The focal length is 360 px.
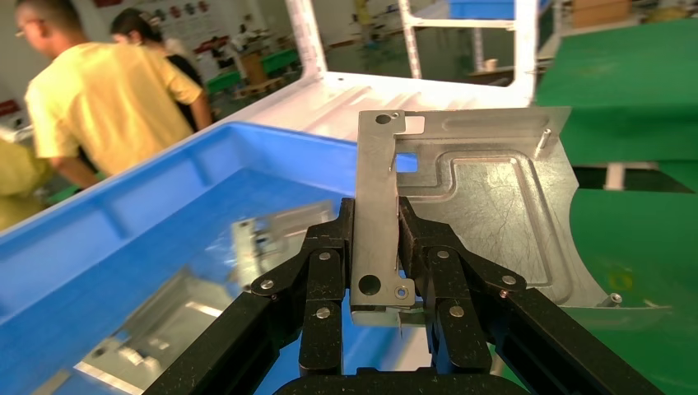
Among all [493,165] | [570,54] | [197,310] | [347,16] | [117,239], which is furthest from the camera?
[347,16]

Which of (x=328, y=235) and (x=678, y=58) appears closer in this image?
(x=328, y=235)

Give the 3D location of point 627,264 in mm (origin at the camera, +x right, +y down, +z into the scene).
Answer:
(466, 105, 596)

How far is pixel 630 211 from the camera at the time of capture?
0.689 m

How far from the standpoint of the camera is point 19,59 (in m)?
3.609

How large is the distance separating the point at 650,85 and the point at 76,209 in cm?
148.2

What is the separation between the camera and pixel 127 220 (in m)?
0.418

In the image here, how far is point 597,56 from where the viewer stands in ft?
4.696

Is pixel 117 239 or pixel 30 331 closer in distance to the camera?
pixel 30 331

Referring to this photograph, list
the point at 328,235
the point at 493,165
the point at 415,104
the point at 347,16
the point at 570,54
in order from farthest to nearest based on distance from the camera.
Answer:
the point at 347,16 → the point at 570,54 → the point at 415,104 → the point at 493,165 → the point at 328,235

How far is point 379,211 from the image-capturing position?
0.158 metres

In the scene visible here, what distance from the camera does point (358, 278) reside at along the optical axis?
5.56 inches

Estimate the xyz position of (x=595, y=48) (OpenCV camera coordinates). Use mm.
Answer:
(1044, -655, 1508)

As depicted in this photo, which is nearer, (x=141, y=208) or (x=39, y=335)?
(x=39, y=335)

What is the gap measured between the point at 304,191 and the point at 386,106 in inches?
12.26

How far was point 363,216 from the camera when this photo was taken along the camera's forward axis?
6.19 inches

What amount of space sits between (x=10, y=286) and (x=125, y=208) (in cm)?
12.2

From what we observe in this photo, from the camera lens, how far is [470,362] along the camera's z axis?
0.080 meters

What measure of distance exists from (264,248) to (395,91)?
489 mm

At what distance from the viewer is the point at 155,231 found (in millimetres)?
432

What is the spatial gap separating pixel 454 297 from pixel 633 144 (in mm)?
1393

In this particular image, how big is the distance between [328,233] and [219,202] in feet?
1.206

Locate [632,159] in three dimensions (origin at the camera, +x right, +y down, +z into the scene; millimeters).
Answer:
(934, -142, 1172)
